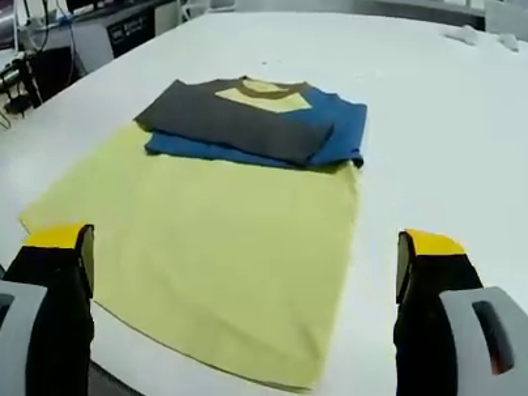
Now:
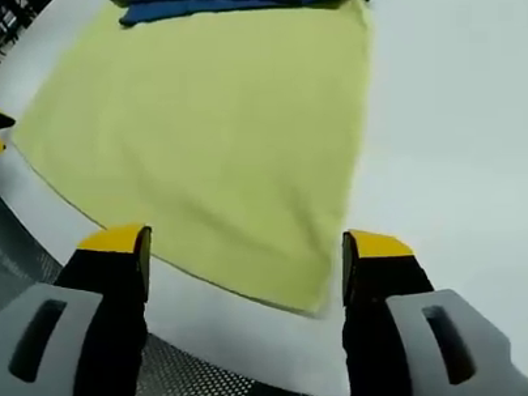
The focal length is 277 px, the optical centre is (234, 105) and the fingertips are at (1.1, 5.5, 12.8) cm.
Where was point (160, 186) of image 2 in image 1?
[186, 300]
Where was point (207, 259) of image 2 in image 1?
[228, 357]
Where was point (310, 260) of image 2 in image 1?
[308, 358]
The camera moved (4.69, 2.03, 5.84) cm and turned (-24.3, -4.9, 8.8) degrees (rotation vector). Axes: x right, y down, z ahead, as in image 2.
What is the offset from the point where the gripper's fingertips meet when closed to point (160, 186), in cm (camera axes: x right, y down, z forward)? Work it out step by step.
Same point in image 1: (186, 300)
Lens distortion: large, but it has little effect on this depth
With the camera's turn undone = (186, 300) rotated by (24.3, 4.9, -8.8) degrees = (233, 160)
Shift in x = 233 - 160 = 73 px
Pixels from centre = 233 - 234 = -1 px
Depth = (focal length * move right - pixels from centre * move ahead) / shift = (277 * 4.69 - (-1) * 5.84) / 73 = (1299.13 - (-5.84)) / 73 = 1304.97 / 73 = 17.9 cm
Right of the camera ~ -5.1 cm
Down from the camera ~ 5.5 cm
Offset = (right, down, depth) - fingertips = (-5.1, 5.5, 17.9) - (1.1, 5.5, 12.8) = (-6.2, 0.0, 5.1) cm
Would the fingertips close on that exact spot? no
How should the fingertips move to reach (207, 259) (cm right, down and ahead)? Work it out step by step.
Same point in image 1: (228, 357)
Lens distortion: too large to triangulate
Estimated depth ~ 13.7 cm
Right of the camera ~ -1.5 cm
Down from the camera ~ 8.6 cm
Offset = (right, down, depth) - fingertips = (-1.5, 8.6, 13.7) - (1.1, 5.5, 12.8) = (-2.6, 3.1, 0.9) cm
Would the fingertips close on that exact spot? no
